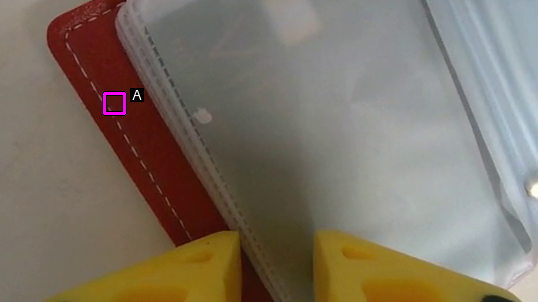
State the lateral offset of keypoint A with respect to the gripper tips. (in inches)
1.3 inches left
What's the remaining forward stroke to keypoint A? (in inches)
0.4 inches
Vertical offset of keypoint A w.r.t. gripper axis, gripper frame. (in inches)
1.2 inches up
